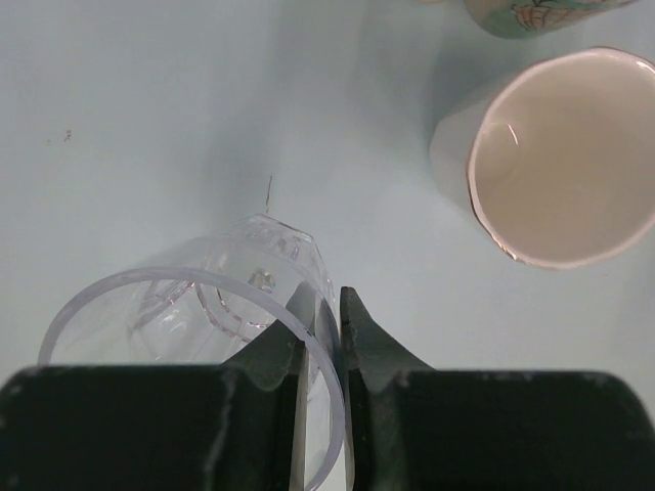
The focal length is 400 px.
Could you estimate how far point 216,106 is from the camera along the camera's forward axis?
257mm

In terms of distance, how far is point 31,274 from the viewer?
0.29m

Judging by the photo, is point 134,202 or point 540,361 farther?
point 540,361

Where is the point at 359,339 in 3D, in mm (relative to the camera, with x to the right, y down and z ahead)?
(7, 21, 94)

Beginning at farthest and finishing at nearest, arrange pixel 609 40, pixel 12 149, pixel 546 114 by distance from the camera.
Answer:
pixel 12 149 > pixel 609 40 > pixel 546 114

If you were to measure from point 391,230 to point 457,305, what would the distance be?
0.08 metres

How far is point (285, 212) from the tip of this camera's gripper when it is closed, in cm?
13.7

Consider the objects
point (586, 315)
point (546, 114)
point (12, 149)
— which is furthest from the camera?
point (586, 315)

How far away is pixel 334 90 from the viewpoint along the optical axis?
9.99 inches

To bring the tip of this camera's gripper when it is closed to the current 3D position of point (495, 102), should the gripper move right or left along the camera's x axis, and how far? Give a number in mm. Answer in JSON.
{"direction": "right", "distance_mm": 63}

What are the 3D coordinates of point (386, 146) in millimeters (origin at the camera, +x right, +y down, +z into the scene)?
(36, -67, 263)

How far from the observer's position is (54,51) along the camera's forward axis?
9.83 inches

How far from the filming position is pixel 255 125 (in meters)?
0.26

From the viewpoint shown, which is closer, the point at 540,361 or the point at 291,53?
the point at 291,53

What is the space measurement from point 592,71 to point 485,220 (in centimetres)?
6.8

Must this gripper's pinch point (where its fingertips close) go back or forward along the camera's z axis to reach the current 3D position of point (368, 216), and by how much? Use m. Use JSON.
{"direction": "forward", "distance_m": 0.126}

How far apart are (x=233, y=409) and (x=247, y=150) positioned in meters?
0.24

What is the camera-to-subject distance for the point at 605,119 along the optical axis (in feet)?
0.58

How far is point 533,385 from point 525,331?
298mm

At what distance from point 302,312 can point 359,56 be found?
0.636 ft

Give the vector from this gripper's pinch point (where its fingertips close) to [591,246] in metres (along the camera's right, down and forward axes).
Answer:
(0.112, -0.019, 0.018)

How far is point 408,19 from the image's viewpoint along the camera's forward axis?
0.794ft

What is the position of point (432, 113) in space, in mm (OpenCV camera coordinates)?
(65, -87, 256)

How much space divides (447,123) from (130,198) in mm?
213

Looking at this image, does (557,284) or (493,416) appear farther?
(557,284)

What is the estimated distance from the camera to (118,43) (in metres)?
0.25

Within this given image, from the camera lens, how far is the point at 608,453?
0.098 feet
